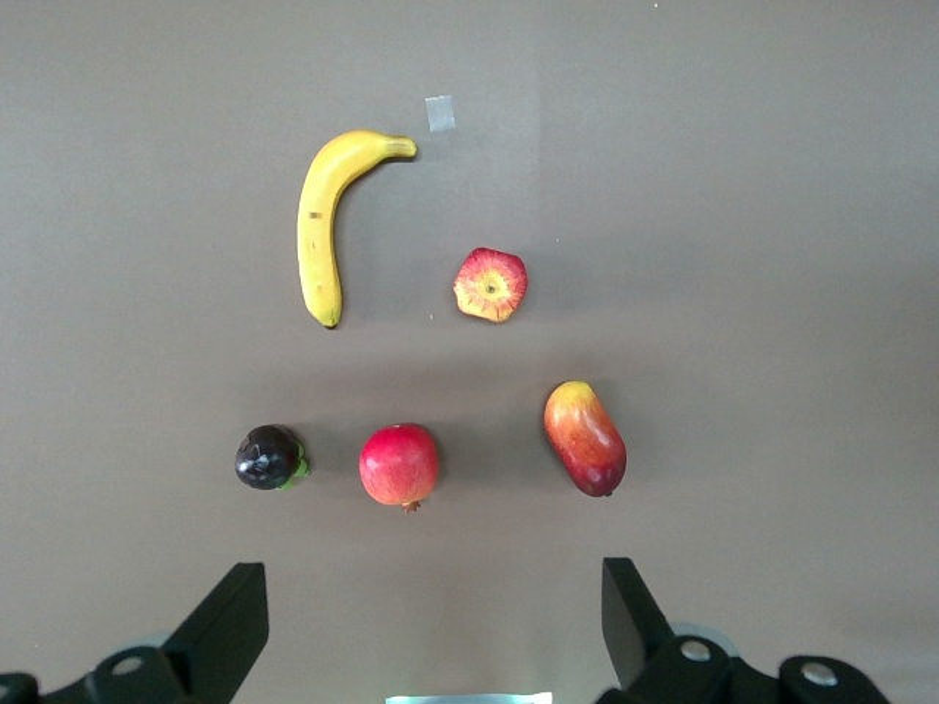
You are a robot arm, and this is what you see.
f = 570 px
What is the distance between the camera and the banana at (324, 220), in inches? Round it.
~20 in
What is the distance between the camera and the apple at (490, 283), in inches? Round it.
~20 in
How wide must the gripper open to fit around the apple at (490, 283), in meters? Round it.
~0.06 m
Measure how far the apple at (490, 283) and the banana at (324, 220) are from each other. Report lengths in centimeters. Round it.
~16 cm
